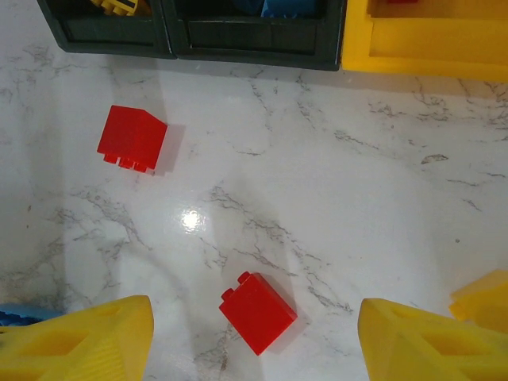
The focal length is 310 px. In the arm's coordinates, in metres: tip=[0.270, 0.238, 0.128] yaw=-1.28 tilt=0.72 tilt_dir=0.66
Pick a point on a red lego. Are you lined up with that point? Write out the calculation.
Red lego: at (258, 312)
Spot straight below the gripper: (311, 289)
Offset right in the picture ≈ -0.031 m
Offset up in the picture ≈ -0.013 m
Picture right, in the arm's axes = (cos(yaw), sin(yaw)) = (cos(-1.28), sin(-1.28)) = (0.287, -0.958)
Picture up, in the arm's axes = (-sin(yaw), cos(yaw)) = (0.958, 0.287)
Move = offset right × picture right + offset up × picture up = -0.031 × (0.287, -0.958) + (-0.013) × (0.958, 0.287) = (-0.021, 0.026) m
Target = tip + move = (0.270, 0.238) + (-0.021, 0.026) = (0.249, 0.264) m
Length of the move = √((-0.021)² + 0.026²) = 0.033 m
Lined up (within 0.02 m)? 0.033 ≥ 0.02, so no
